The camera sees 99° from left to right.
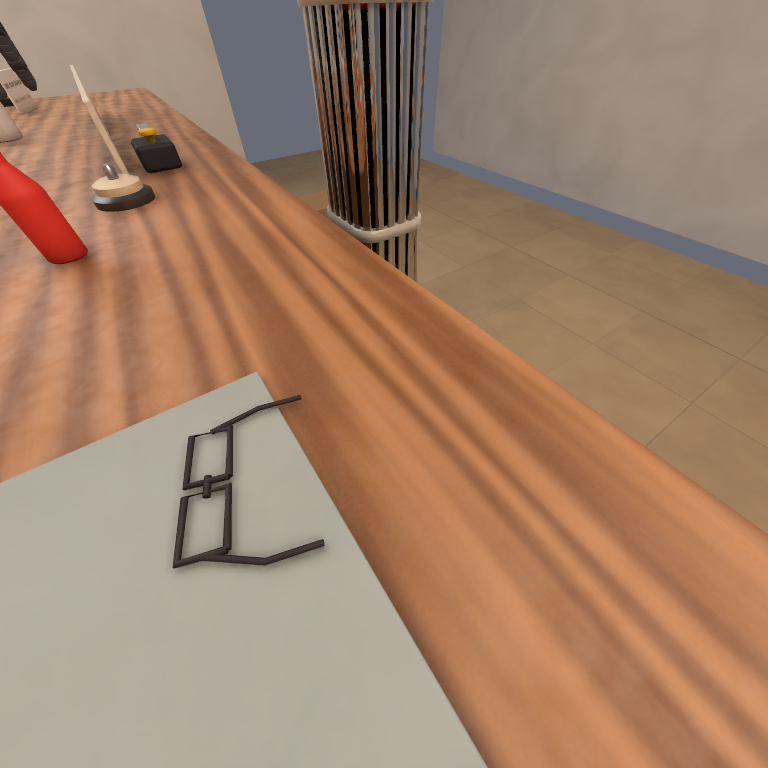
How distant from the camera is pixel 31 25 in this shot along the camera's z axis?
181.5 centimetres

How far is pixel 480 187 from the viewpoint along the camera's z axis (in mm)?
3008

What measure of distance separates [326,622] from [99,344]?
0.374m

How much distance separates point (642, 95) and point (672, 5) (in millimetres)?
394

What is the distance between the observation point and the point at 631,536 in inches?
8.53

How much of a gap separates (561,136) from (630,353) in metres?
2.204

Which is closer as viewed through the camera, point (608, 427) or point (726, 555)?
point (726, 555)

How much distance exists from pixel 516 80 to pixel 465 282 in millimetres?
2200

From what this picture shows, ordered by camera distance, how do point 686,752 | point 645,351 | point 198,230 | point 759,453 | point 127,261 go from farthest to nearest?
point 645,351 → point 759,453 → point 198,230 → point 127,261 → point 686,752

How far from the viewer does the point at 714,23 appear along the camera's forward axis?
5.904 ft

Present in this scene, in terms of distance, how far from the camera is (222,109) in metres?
2.473

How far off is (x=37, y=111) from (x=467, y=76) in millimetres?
3359

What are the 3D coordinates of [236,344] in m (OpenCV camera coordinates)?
(-0.160, -0.043, 0.351)

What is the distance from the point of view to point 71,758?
0.495 ft

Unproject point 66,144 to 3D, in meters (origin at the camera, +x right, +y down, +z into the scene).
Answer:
(-0.919, -0.693, 0.939)

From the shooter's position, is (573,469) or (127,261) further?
(127,261)

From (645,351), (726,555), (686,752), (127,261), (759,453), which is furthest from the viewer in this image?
(645,351)

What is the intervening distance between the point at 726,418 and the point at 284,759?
180.5 centimetres

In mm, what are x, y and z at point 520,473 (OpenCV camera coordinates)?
(104, 68, 248)

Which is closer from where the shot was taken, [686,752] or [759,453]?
[686,752]

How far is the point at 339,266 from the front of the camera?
1.495 feet

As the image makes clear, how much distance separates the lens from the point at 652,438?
1232 mm

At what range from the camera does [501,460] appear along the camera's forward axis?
255 mm
